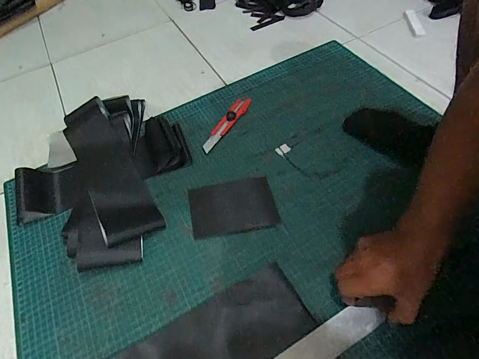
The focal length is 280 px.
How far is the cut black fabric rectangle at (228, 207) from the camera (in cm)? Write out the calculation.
Opposite edges: (190, 215), (274, 200)
Real span across the line of sight ≈ 16.1 cm
Span in the image = √((274 − 190)² + (215 − 200)²) = 85 px
Distance from the camera = focal length × real span / span in the image = 280 × 16.1 / 85 = 53.0 cm
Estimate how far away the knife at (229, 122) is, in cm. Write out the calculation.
Opposite edges: (249, 98), (203, 150)
Real span across the line of sight ≈ 15.7 cm
Span in the image = √((249 − 203)² + (150 − 98)²) = 69 px
Distance from the camera = focal length × real span / span in the image = 280 × 15.7 / 69 = 63.7 cm
